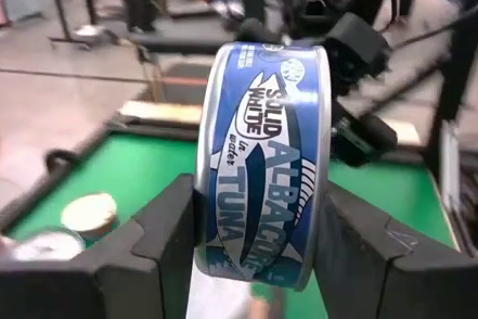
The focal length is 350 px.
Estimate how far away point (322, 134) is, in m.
0.09
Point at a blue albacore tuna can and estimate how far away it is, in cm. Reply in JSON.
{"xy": [263, 162], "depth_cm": 8.8}
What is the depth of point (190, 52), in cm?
107.9
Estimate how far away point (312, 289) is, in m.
0.47
